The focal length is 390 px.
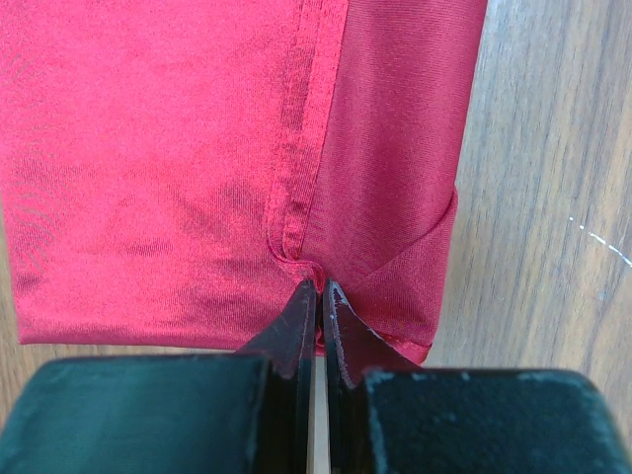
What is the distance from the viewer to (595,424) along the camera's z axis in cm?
3.1

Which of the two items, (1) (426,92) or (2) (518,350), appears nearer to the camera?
(1) (426,92)

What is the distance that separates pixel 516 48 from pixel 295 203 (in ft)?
0.30

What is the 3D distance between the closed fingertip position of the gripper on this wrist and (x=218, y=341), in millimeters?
46

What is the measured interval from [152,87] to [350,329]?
109 mm

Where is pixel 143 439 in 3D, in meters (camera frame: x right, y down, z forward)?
(-0.014, 0.015, 0.030)

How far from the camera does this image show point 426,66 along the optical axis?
0.417 feet

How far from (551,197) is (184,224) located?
0.451 ft

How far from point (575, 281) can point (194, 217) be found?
0.15m

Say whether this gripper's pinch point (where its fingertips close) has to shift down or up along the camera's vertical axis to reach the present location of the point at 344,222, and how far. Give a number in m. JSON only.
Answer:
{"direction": "up", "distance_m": 0.025}

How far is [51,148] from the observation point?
142mm

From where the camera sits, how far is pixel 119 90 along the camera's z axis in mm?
137

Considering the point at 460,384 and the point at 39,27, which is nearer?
the point at 460,384

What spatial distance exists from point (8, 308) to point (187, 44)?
0.451 ft

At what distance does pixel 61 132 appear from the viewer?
0.461 feet

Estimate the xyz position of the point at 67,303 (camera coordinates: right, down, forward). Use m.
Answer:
(-0.103, 0.024, 0.155)

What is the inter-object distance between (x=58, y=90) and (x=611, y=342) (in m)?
0.23

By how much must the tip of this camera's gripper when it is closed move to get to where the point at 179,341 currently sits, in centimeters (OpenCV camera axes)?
(-5.7, 2.2, 0.7)

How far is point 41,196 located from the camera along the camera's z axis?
14.6 cm

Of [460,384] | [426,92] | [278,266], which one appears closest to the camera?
[460,384]

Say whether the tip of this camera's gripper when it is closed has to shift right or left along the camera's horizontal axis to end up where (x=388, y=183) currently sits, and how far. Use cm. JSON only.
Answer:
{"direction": "right", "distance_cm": 2.4}

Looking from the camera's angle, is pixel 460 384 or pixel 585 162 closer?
pixel 460 384

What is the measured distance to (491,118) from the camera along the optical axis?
5.38 inches

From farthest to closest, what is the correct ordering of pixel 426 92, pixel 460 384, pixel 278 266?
pixel 278 266
pixel 426 92
pixel 460 384

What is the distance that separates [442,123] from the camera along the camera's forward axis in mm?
131

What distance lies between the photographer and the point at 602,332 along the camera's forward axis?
153mm

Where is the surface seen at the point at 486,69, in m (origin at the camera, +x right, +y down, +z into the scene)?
(0.056, -0.060, 0.133)
